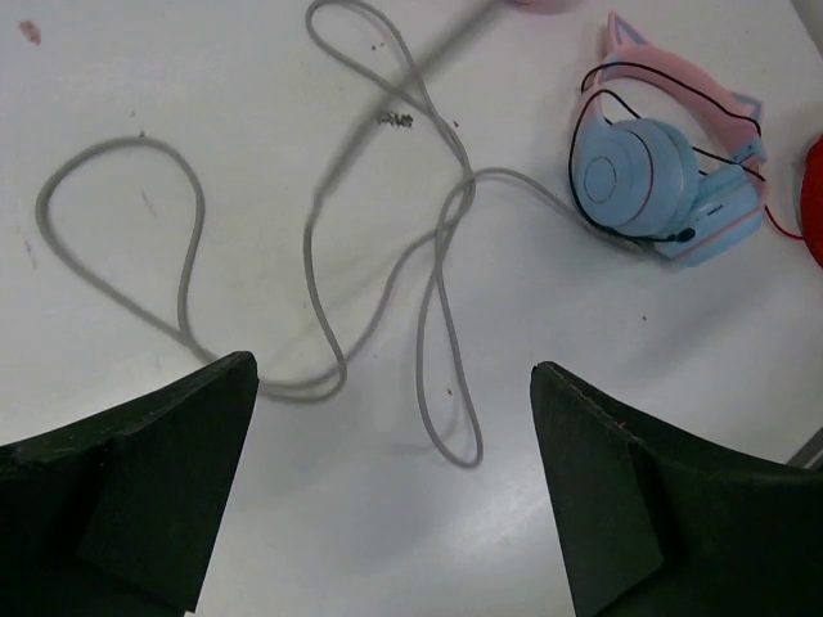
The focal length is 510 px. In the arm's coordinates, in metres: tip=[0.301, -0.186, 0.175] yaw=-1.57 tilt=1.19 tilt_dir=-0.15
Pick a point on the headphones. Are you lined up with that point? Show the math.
Headphones: at (641, 189)
Where the gripper would land, going straight down: (304, 413)
Gap right in the picture ≈ 0.207 m
Gap up in the picture ≈ 0.152 m
Picture right, in the arm's axes = (cos(yaw), sin(yaw)) = (cos(-1.57), sin(-1.57)) = (0.001, -1.000)
Picture up, in the arm's axes = (-sin(yaw), cos(yaw)) = (1.000, 0.001)
Move = gap right * picture right + gap up * picture up = 0.207 * (0.001, -1.000) + 0.152 * (1.000, 0.001) = (0.152, -0.207) m
Goal = tip + move = (0.301, -0.186) + (0.152, -0.207) = (0.453, -0.393) m
Distance to move = sqrt(0.152^2 + (-0.207)^2) = 0.257 m
Lined up (within 0.02 m)? 0.257 >= 0.02, so no
